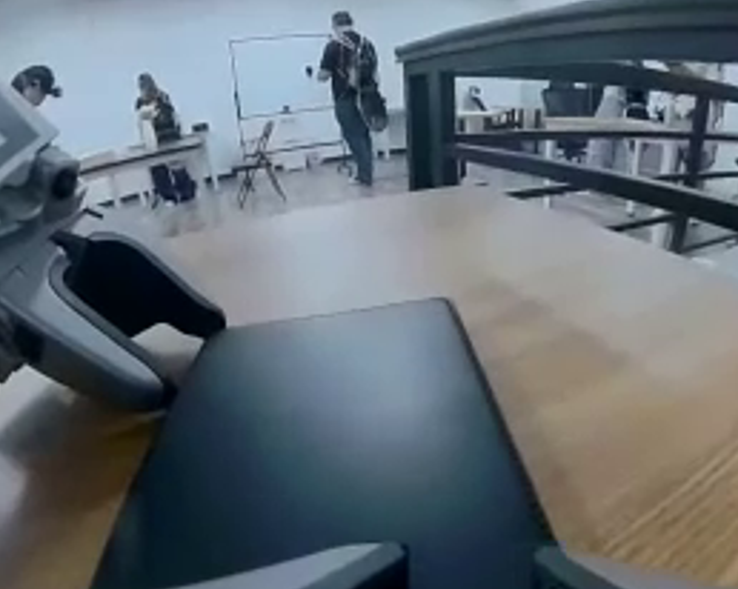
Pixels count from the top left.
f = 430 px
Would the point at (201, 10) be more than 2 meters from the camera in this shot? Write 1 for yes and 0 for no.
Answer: 1
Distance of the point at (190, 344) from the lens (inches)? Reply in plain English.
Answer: The point at (190, 344) has a depth from the camera of 11.5 inches.
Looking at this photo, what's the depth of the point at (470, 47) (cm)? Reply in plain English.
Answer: The range from the camera to the point at (470, 47) is 75.3 centimeters.
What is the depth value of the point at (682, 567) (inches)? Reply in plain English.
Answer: The point at (682, 567) lies at roughly 3.9 inches from the camera.
